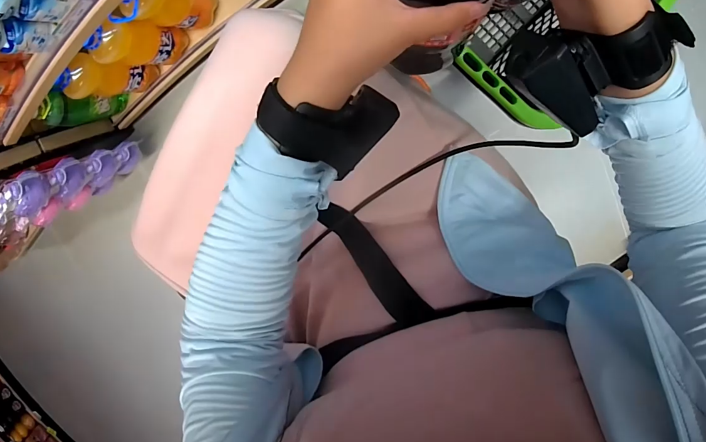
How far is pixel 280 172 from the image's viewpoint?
0.758 ft

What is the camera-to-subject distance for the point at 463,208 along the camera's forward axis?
369 mm

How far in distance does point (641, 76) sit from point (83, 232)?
1.625m

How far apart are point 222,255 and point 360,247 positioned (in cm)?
16.9

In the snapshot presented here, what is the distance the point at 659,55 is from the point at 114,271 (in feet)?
5.594

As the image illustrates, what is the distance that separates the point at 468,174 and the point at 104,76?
72.6 centimetres

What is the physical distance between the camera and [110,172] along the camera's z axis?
826 millimetres

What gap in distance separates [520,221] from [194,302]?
12.46 inches

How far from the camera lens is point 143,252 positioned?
0.564 metres

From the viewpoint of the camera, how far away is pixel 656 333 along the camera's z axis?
0.142 m

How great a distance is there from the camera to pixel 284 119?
0.712 ft

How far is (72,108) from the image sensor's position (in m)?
0.700

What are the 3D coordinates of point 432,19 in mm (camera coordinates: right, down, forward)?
(45, -114, 193)

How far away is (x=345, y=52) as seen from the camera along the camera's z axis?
0.199 m

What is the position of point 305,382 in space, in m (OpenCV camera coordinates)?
(-0.049, 0.165, 0.366)

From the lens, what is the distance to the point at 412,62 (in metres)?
0.502

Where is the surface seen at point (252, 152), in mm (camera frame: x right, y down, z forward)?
(-64, -42, 235)
